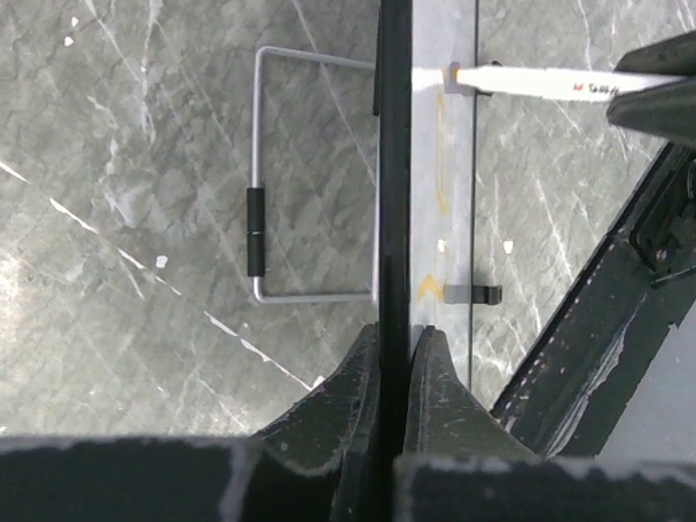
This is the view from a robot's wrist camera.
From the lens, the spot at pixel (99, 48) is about 32.4 cm away.
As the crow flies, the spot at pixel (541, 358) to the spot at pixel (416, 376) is 38.0 cm.
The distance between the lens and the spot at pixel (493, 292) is 42.1 cm.
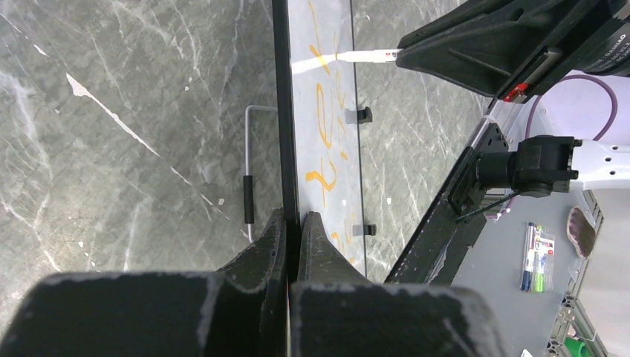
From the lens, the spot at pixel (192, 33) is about 32.9 cm away.
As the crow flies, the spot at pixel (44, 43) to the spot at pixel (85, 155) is 9.7 cm.
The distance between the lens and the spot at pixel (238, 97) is 35.4 cm.
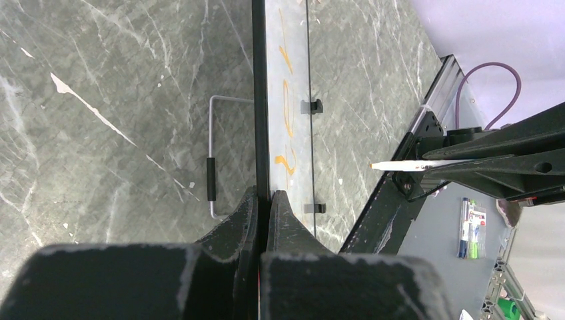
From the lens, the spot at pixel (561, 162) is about 20.2 cm away.
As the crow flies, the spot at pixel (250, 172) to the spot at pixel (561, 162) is 30.5 cm.
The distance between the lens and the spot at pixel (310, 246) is 7.8 cm.
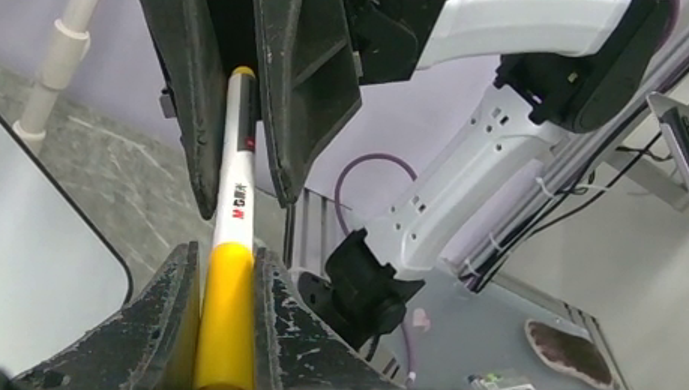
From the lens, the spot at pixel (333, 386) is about 7.4 cm away.
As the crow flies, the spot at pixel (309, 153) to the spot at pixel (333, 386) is 13.4 cm.
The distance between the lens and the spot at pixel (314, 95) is 22.2 cm.
